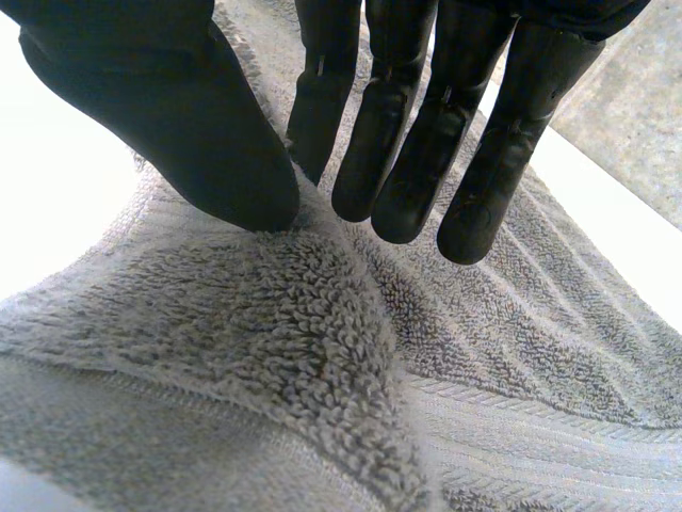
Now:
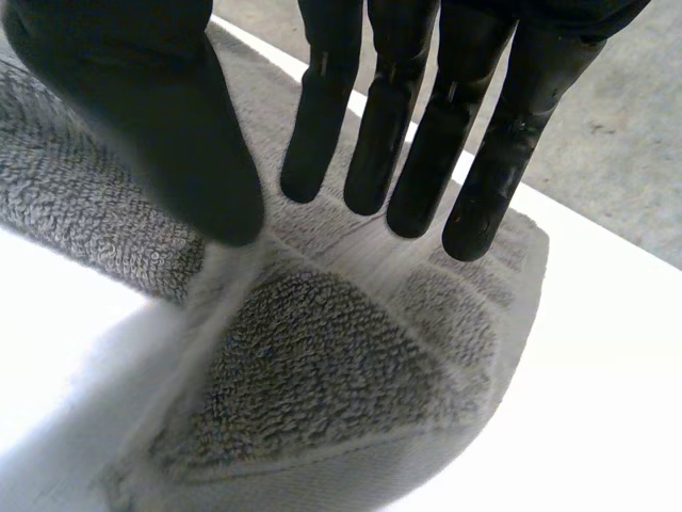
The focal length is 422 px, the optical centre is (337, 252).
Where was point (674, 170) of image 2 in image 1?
out of view
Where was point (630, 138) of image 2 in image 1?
out of view
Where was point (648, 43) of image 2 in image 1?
out of view
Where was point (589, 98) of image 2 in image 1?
out of view
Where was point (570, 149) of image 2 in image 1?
out of view
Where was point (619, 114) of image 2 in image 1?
out of view
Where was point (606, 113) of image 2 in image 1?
out of view
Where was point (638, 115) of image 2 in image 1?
out of view
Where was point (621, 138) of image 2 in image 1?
out of view
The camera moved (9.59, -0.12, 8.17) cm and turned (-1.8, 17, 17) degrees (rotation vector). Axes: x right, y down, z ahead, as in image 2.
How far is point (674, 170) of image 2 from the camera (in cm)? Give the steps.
Same point in image 1: out of view, so can't triangulate
Depth ≈ 54.2 cm
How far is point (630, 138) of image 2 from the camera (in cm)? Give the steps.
Same point in image 1: out of view, so can't triangulate
Depth ≈ 54.8 cm
